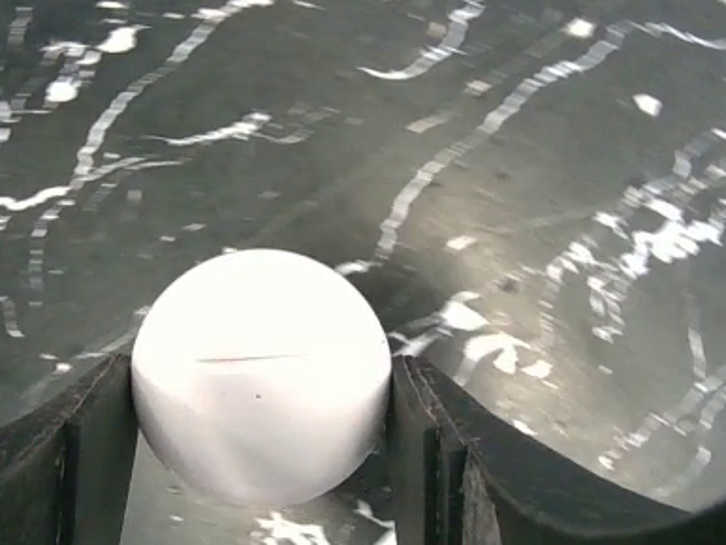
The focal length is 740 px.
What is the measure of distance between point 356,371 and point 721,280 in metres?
0.12

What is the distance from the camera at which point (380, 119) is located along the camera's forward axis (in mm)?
204

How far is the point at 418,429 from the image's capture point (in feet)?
0.39

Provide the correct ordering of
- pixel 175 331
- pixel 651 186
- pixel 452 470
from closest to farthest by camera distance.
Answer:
pixel 452 470 < pixel 175 331 < pixel 651 186

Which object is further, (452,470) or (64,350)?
(64,350)

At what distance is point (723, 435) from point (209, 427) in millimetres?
139

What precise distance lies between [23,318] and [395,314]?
0.11m

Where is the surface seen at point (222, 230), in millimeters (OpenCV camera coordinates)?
(-39, -12, 206)

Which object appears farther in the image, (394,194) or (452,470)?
(394,194)

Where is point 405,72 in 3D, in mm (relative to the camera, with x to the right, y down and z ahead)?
(11, -55, 204)

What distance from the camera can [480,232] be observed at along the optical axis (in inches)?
7.96

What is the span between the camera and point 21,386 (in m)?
0.21

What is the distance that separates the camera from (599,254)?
0.20 m

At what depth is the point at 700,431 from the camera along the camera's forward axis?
0.650 ft

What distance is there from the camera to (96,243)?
0.682 feet

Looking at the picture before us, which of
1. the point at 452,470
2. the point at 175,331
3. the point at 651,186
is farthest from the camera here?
the point at 651,186

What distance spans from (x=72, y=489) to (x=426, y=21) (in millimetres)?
156

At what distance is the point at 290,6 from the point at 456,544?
0.16 m

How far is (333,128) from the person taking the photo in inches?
8.07

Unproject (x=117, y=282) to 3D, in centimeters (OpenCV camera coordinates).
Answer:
(-7.0, 0.3, 20.7)

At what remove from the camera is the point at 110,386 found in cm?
11.9

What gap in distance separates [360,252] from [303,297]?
0.234ft

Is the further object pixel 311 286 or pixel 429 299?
pixel 429 299
